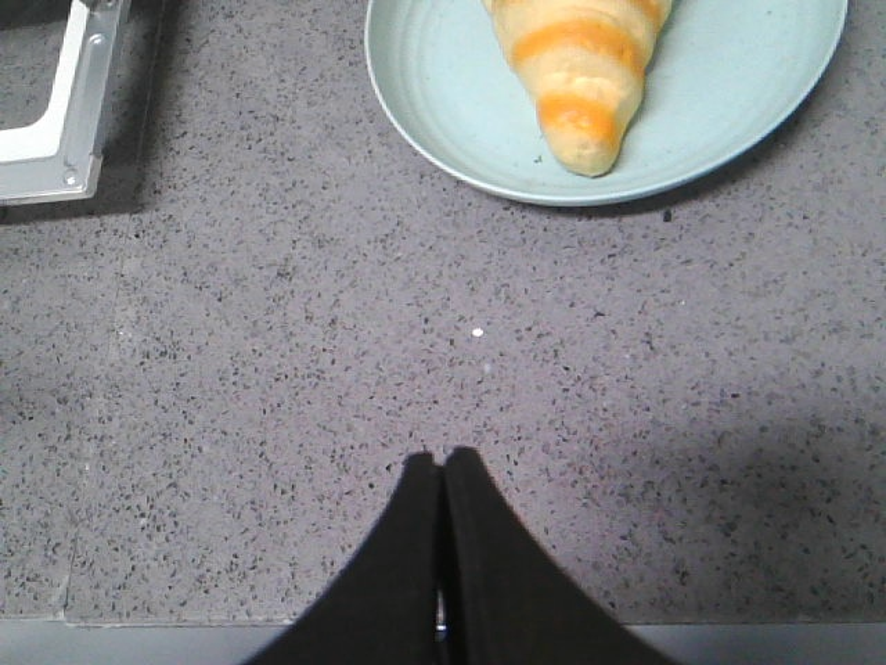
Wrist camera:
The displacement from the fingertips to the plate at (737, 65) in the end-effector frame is 12.5 centimeters to the right, 6.9 centimeters up and 21.0 centimeters forward.
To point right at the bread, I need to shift 5.4 centimeters to the right and 7.4 centimeters up.
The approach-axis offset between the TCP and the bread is 19.1 centimeters.
